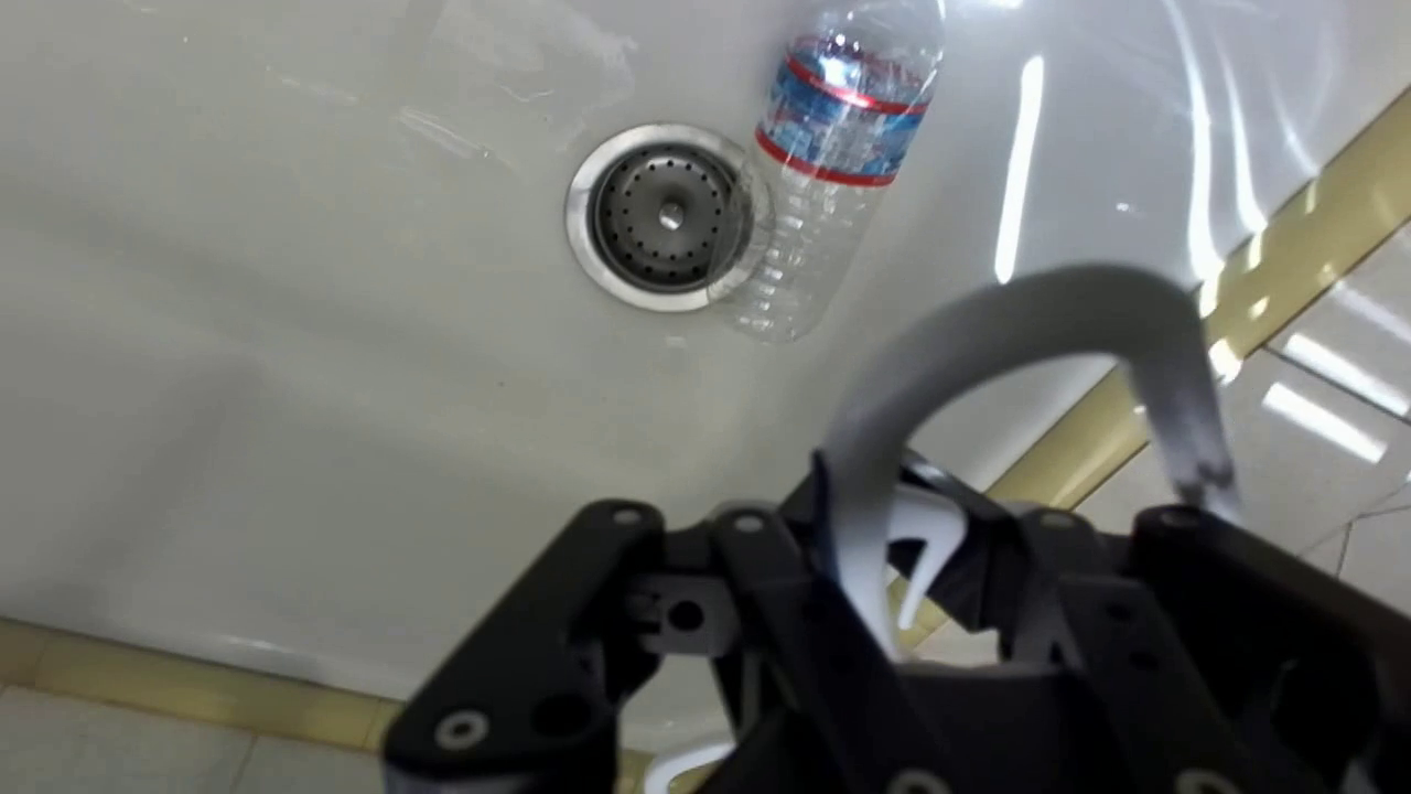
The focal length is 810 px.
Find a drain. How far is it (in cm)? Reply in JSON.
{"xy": [658, 213], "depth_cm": 45.3}
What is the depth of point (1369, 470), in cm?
30.7
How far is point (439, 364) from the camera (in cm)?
49.6
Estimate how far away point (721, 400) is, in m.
0.519
